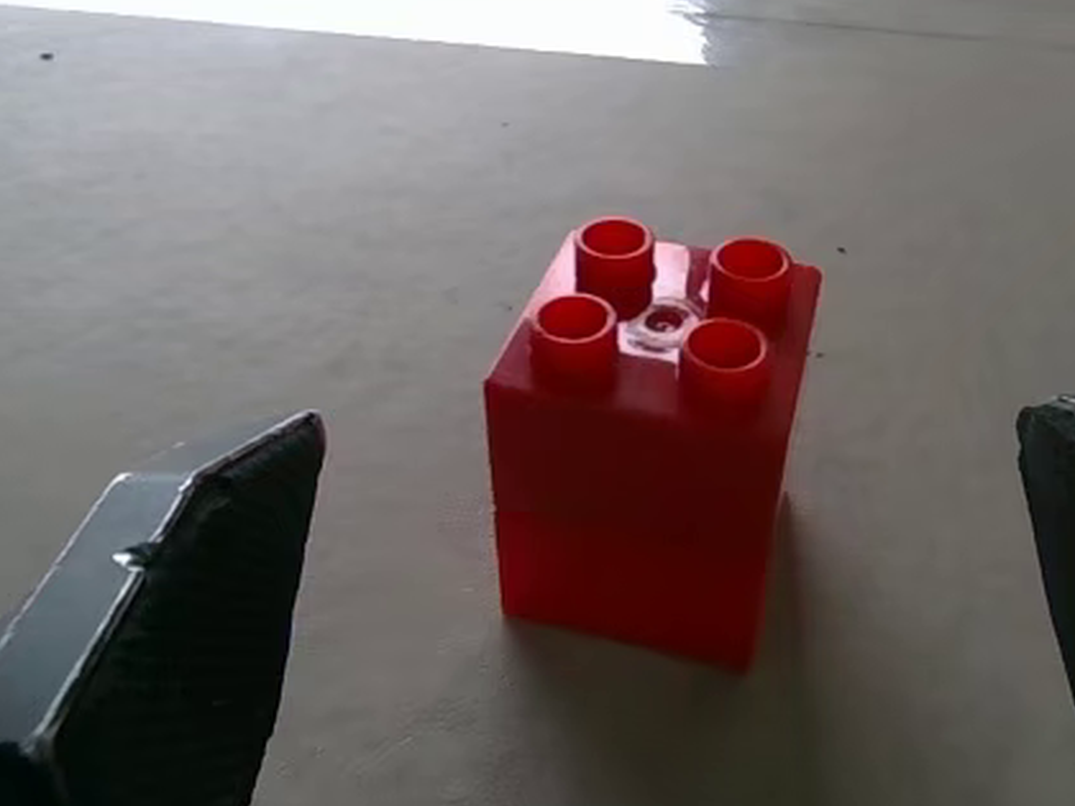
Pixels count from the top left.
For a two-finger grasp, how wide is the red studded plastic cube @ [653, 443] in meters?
I'd estimate 0.034 meters.
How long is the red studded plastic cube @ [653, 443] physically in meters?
I make the red studded plastic cube @ [653, 443] about 0.051 meters.
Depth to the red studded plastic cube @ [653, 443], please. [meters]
That's 0.113 meters.
